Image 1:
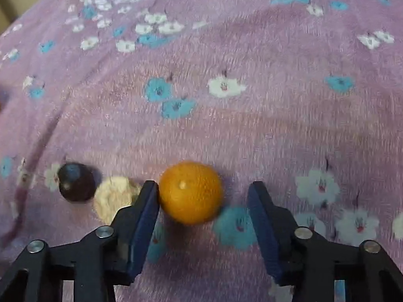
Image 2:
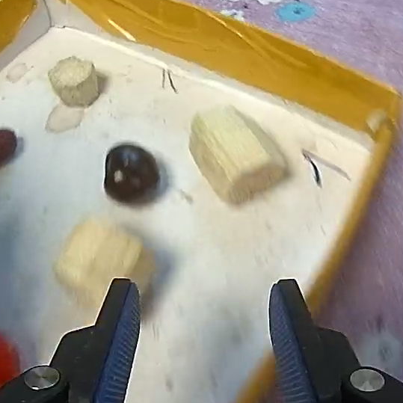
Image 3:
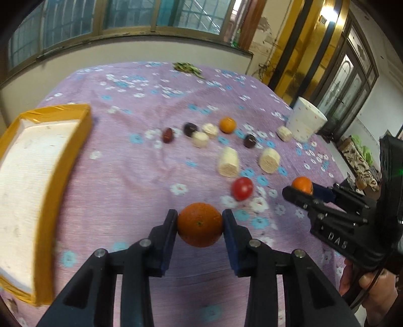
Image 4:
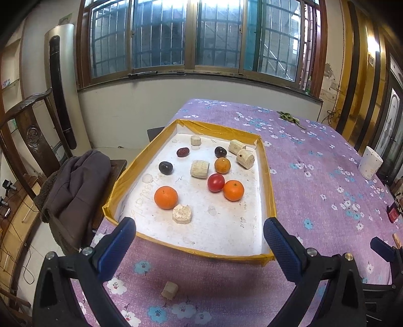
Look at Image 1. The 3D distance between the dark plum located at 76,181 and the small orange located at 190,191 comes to 72 millimetres.
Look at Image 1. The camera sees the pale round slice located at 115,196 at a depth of 119 millimetres.
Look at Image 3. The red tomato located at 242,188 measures 33 millimetres across.
